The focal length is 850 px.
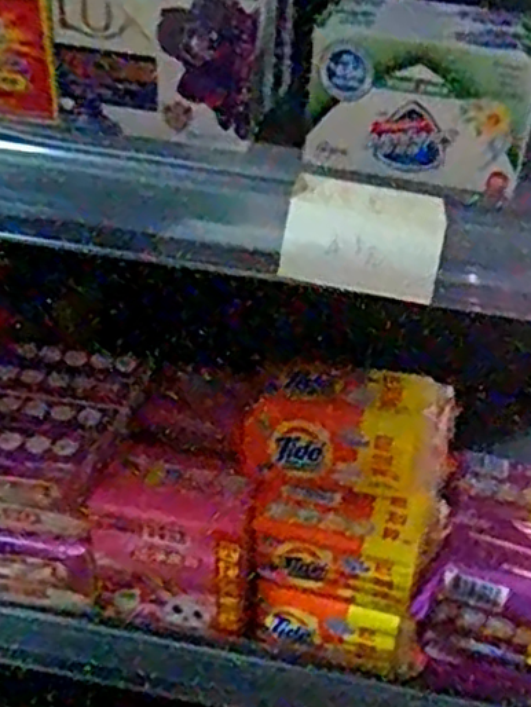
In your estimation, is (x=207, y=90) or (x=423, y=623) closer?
(x=207, y=90)

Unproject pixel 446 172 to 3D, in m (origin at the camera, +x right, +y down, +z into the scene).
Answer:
(0.081, -0.079, 0.378)

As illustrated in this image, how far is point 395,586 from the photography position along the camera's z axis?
0.527 metres

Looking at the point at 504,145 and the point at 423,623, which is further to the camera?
the point at 423,623

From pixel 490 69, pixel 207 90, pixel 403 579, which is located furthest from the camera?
pixel 403 579

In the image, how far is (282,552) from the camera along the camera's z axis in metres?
0.545

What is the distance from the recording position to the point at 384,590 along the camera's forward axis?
53.3 cm

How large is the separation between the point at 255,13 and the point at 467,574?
13.25 inches

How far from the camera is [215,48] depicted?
38.1 cm

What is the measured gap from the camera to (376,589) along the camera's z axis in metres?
0.534

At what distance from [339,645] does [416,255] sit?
12.25 inches

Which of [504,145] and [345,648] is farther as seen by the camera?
[345,648]

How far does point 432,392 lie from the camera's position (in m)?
0.559

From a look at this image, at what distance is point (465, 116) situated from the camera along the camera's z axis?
1.197ft

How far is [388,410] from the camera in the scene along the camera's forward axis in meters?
0.529

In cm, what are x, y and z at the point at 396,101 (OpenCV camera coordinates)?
(5.7, -10.7, 36.8)

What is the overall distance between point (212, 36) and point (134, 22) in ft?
0.110

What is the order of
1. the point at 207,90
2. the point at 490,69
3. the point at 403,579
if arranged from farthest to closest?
the point at 403,579 > the point at 207,90 > the point at 490,69

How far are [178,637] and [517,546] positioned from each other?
0.255 metres

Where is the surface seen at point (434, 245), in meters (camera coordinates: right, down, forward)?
(0.074, -0.047, 0.373)

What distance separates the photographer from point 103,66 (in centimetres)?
39.1

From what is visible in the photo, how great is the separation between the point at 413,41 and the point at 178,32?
0.332ft
